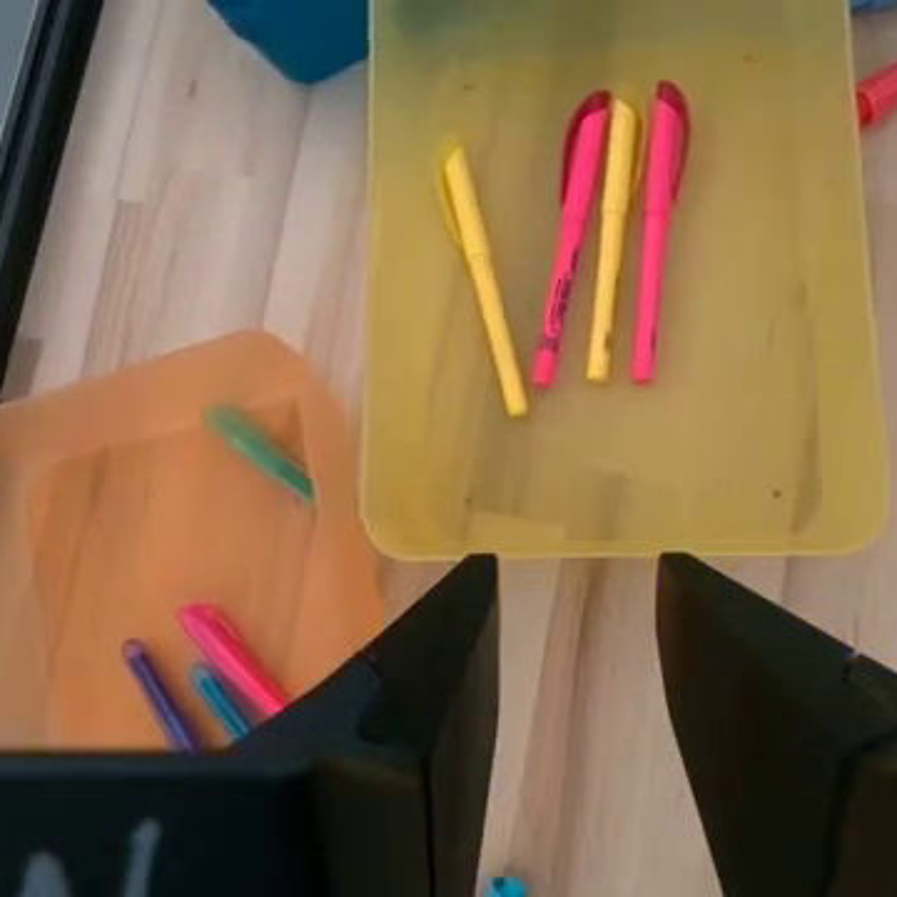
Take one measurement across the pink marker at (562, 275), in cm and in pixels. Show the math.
Physical span: about 13.5 cm
Opposite edges: (545, 383), (593, 93)
Span in pixels = sqrt((593 - 545)^2 + (383 - 93)^2) = 294 px
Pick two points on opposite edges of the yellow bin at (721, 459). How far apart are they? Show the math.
Physical span: about 21.4 cm
Opposite edges: (372, 279), (868, 279)
Span in pixels = 868 - 372 = 496 px
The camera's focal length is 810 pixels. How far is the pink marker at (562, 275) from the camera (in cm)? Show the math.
Depth = focal length * physical span / span in pixels = 810 * 13.5 / 294 = 37.2 cm
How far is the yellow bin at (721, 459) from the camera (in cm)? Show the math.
Depth = focal length * physical span / span in pixels = 810 * 21.4 / 496 = 34.9 cm
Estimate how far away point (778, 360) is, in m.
0.349
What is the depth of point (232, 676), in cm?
35.6
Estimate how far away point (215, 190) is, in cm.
40.4
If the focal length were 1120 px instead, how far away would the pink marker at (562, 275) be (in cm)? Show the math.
Depth = focal length * physical span / span in pixels = 1120 * 13.5 / 294 = 51.4 cm
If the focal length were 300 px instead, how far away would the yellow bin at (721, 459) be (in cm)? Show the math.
Depth = focal length * physical span / span in pixels = 300 * 21.4 / 496 = 12.9 cm
